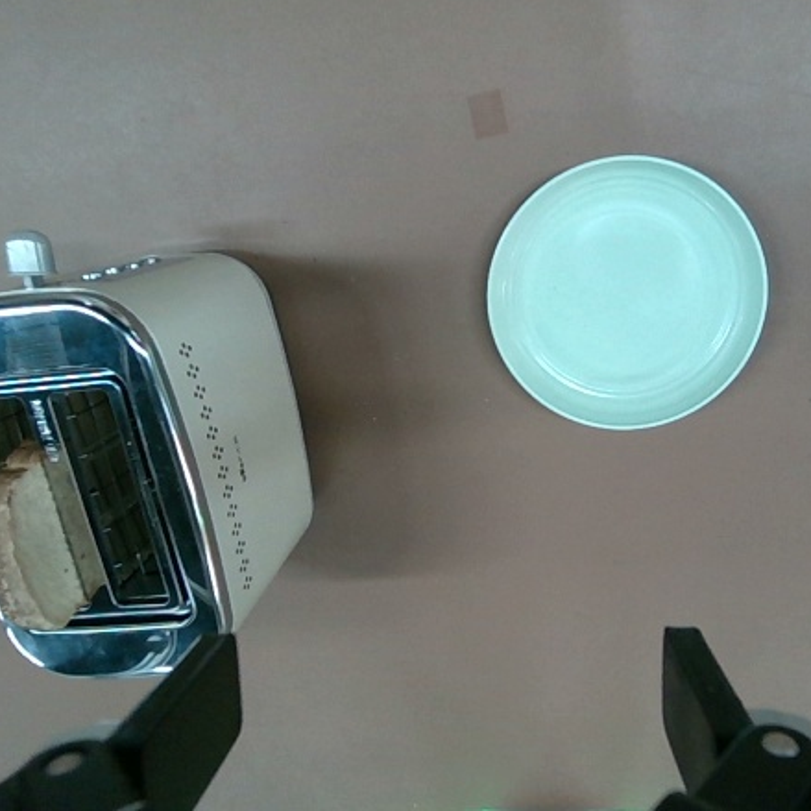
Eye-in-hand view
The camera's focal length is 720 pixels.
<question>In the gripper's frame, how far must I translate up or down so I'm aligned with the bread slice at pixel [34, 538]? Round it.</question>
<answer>down: 0.05 m</answer>
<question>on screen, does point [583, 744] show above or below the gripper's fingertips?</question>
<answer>below</answer>
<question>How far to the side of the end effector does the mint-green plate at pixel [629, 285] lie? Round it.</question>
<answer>right: 0.10 m</answer>
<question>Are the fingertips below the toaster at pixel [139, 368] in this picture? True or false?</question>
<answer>true</answer>
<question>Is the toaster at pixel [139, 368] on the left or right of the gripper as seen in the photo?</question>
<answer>left</answer>
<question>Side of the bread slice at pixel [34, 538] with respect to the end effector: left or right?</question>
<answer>left</answer>
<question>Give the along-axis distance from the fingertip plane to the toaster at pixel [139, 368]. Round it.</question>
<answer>0.23 m</answer>
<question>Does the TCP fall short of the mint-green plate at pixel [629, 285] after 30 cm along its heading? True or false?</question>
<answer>true</answer>
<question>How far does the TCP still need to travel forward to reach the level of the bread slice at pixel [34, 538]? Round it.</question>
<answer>0.23 m</answer>
